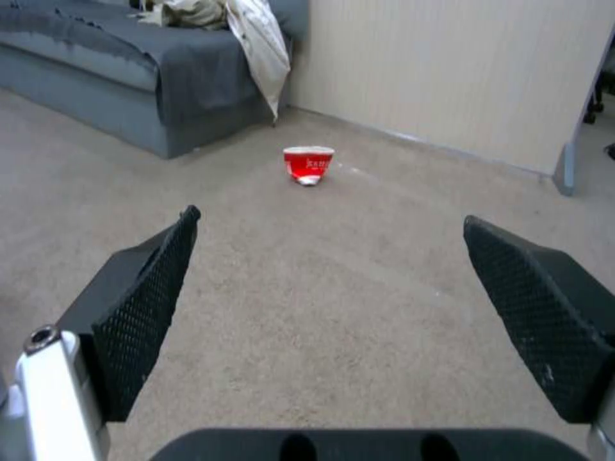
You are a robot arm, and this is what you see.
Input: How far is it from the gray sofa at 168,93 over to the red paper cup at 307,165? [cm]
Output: 43cm.
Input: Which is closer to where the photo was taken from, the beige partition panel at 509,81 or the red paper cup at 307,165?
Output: The red paper cup.
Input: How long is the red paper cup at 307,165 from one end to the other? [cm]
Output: 13cm.
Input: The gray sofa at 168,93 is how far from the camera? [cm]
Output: 91cm.
